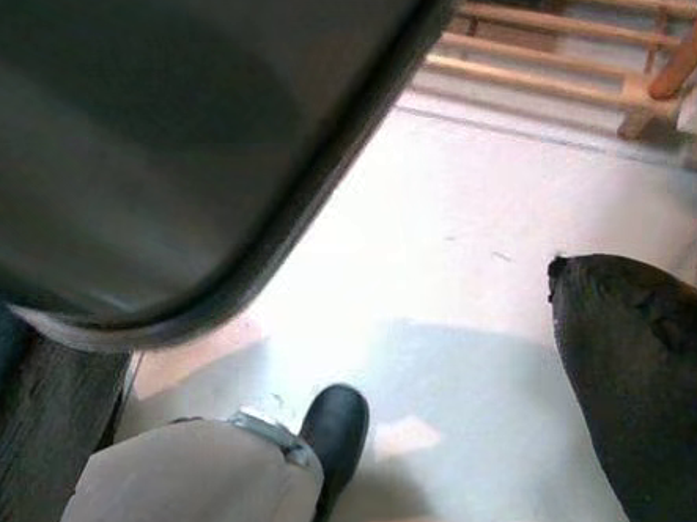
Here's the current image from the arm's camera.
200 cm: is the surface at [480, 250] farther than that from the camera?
No
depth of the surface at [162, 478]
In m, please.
0.246 m
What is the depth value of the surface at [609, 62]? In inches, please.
27.2 in
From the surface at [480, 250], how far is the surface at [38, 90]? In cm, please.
65.3 cm
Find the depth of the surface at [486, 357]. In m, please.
0.661 m
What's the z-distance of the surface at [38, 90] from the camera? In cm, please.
4.6 cm
